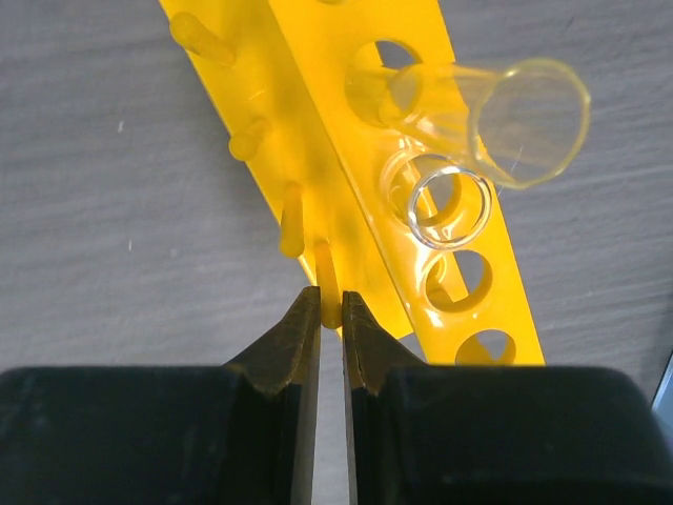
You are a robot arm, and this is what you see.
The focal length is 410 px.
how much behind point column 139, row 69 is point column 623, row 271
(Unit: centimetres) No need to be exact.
7 cm
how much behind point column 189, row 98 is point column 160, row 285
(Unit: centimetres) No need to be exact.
3 cm
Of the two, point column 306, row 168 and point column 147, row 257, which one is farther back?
point column 147, row 257
